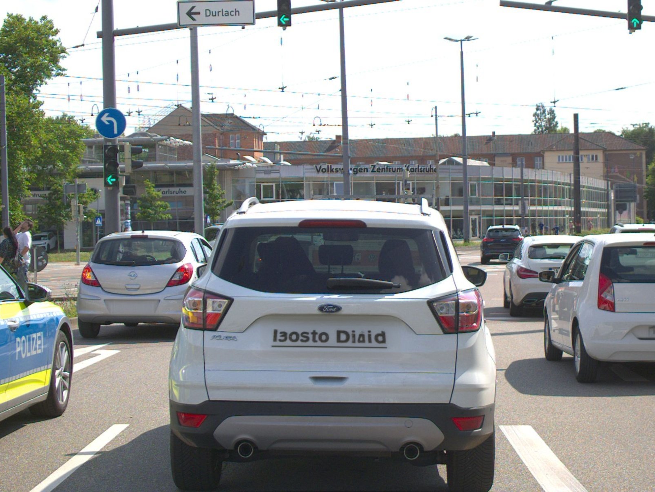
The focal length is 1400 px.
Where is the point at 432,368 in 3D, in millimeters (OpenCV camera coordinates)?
(525, 608, 7012)

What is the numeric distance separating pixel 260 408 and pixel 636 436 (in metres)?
4.34

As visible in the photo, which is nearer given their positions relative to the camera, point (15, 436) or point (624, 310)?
point (15, 436)

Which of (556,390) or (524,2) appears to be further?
(524,2)

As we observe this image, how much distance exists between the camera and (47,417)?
1071 centimetres

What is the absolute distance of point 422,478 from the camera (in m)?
8.30

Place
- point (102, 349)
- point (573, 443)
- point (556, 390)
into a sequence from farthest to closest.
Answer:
point (102, 349)
point (556, 390)
point (573, 443)

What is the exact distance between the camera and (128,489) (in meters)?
8.13

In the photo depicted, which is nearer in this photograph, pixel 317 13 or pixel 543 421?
pixel 543 421

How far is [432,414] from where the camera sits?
6980 mm

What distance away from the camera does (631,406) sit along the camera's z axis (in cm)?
1213

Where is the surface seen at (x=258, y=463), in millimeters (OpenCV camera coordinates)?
(-369, 1166, 7572)

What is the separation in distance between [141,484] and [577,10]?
21497mm

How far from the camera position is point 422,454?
7.02 m

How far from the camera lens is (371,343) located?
703 centimetres

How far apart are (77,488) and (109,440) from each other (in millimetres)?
1852

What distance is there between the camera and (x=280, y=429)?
698 cm

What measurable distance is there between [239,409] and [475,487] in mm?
1399

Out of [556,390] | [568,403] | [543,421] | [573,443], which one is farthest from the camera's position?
[556,390]

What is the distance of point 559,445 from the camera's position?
9908 mm

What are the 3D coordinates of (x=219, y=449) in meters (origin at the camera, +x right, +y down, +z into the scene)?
(-0.54, 1.01, 7.05)

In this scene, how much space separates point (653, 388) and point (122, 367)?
5645 millimetres

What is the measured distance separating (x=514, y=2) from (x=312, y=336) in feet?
69.7
